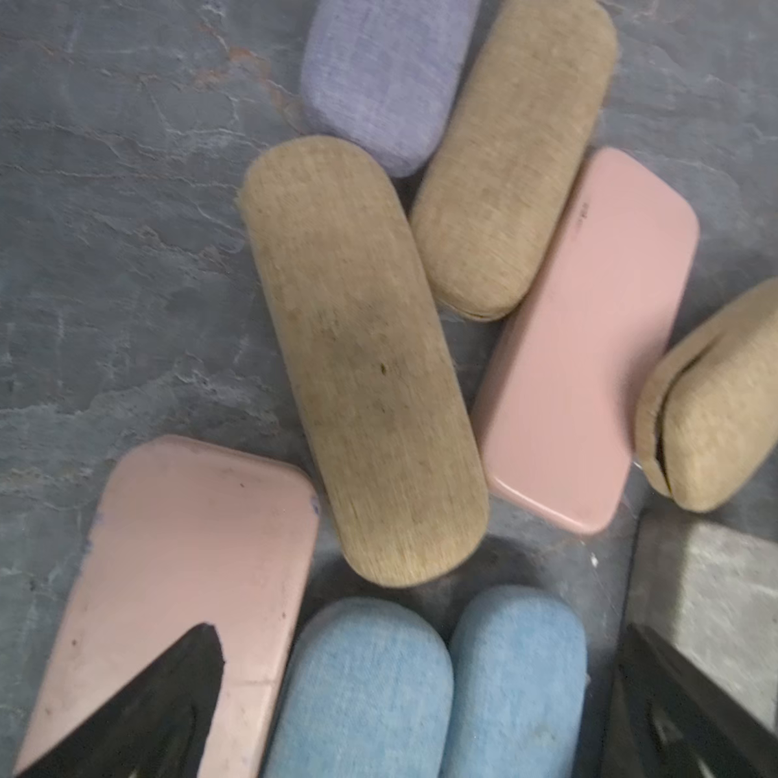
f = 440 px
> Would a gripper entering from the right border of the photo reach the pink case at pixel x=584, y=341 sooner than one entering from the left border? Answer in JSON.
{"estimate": "yes"}
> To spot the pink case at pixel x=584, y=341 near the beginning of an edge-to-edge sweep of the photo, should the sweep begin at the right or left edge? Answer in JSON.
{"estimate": "right"}
